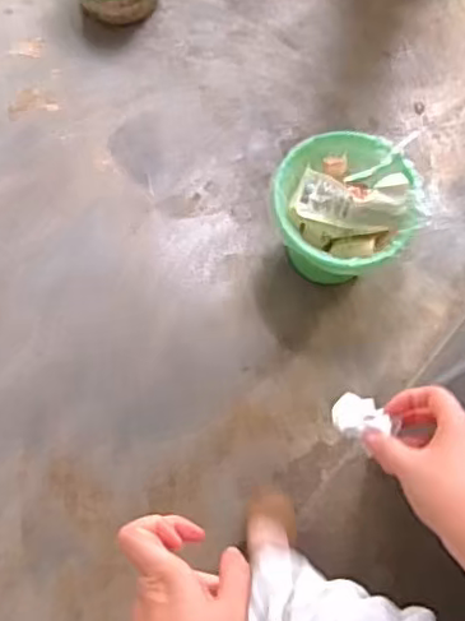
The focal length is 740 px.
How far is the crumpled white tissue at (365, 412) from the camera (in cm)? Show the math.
Edges: (330, 419), (392, 420)
Physical size ~ 4.9 cm
Size in the image = sqrt((392 - 330)**2 + (420 - 419)**2) = 62 px
Depth = focal length * physical size / size in the image = 740 * 4.9 / 62 = 58.5 cm
